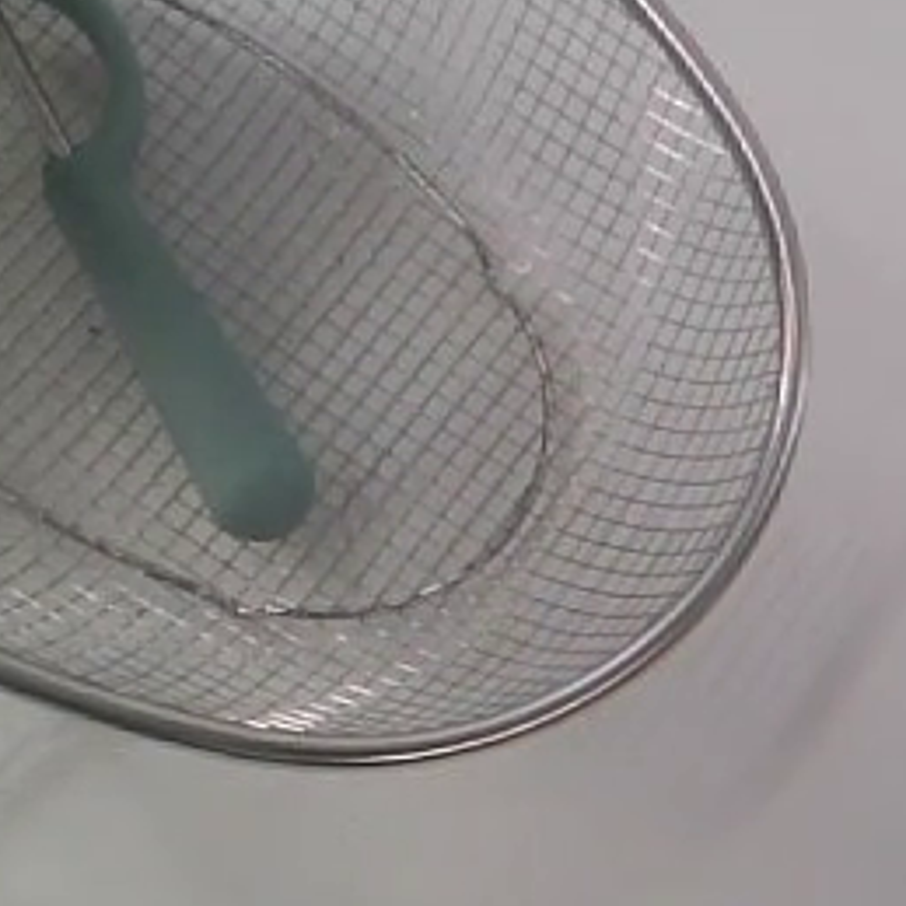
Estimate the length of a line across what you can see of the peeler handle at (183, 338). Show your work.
Physical span ~ 2.0 cm
Opposite edges: (136, 367), (211, 322)
Span in pixels = sqrt((211 - 136)**2 + (367 - 322)**2) = 87 px
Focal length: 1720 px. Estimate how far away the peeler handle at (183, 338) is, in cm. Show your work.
Depth = focal length * physical span / span in pixels = 1720 * 2.0 / 87 = 39.5 cm
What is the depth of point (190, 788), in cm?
38.7
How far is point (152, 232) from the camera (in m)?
0.402
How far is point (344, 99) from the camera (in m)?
0.432
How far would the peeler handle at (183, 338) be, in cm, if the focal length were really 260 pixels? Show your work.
Depth = focal length * physical span / span in pixels = 260 * 2.0 / 87 = 6.0 cm
